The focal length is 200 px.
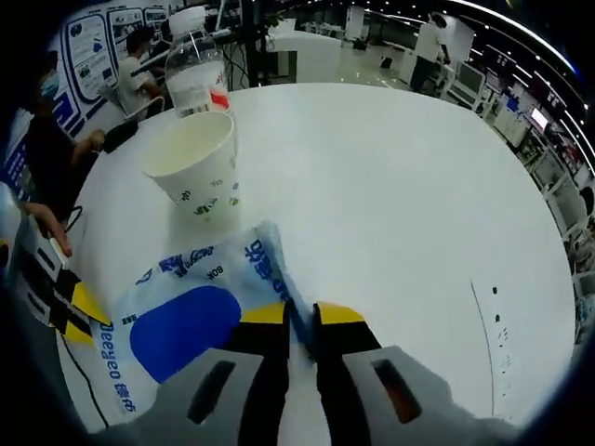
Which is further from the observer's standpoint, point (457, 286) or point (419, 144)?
point (419, 144)

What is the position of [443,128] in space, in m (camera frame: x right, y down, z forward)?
(0.299, -0.190, 0.297)

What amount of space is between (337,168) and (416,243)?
4.48 inches

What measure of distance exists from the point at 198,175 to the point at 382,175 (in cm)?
18.4

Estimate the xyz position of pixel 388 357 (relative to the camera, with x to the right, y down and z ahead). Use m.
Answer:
(0.032, 0.050, 0.054)

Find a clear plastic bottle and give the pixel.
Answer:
(197, 79)

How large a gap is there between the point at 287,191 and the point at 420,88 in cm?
350.3

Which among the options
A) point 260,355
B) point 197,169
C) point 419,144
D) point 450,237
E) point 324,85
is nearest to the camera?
point 260,355

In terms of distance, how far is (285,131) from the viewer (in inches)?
9.63

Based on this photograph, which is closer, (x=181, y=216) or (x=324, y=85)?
(x=181, y=216)

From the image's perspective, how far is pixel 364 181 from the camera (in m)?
0.197

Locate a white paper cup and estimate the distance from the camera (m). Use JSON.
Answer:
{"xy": [197, 165], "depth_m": 0.099}

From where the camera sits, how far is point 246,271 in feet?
0.435

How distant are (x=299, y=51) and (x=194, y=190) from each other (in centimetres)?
174.0

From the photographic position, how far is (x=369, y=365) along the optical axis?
0.051 m

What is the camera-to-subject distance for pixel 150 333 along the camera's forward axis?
101mm

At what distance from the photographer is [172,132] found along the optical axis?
12.0 cm

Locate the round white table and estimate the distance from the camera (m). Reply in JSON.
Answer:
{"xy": [400, 186], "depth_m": 0.196}

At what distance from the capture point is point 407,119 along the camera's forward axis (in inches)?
11.51

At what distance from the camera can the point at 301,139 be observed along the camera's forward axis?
0.767 feet
